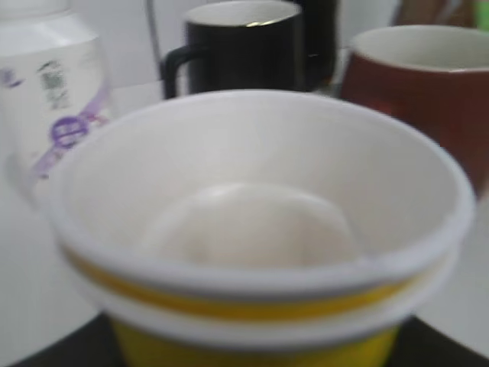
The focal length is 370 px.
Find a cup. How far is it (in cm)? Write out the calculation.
Pixel: (245, 45)
Opposite edges: (171, 51), (302, 43)
Apparent span = sqrt((302 - 171)**2 + (51 - 43)**2) = 131 px
True span ~ 9.2 cm
Depth = focal length * true span / apparent span = 370 * 9.2 / 131 = 26.0 cm
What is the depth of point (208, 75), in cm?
24.9
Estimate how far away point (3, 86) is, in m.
0.182
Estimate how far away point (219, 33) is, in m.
0.236
